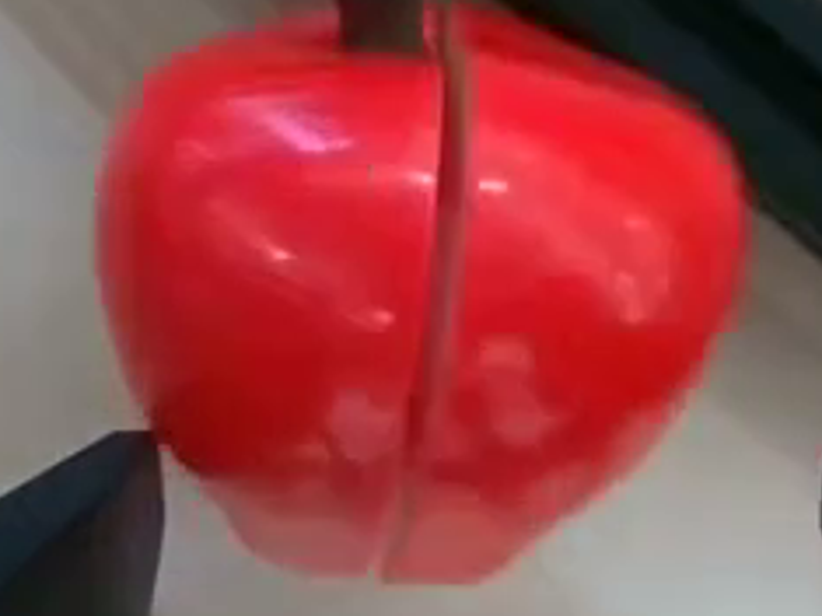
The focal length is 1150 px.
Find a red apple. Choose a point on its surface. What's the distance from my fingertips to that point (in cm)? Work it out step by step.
Where the fingertips would meet: pixel (531, 482), depth ≈ 10.9 cm
Red apple: pixel (417, 292), depth ≈ 9.5 cm
Ahead = object depth - fingertip depth = 9.5 - 10.9 = -1.4 cm
Right of the fingertips ≈ -1.1 cm
Down from the fingertips ≈ -1.8 cm
Distance = sqrt(ahead^2 + right^2 + down^2) = sqrt((-1.4)^2 + (-1.1)^2 + (-1.8)^2) = 2.5 cm
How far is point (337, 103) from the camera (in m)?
0.10
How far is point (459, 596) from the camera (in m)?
0.15
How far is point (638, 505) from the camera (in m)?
0.15
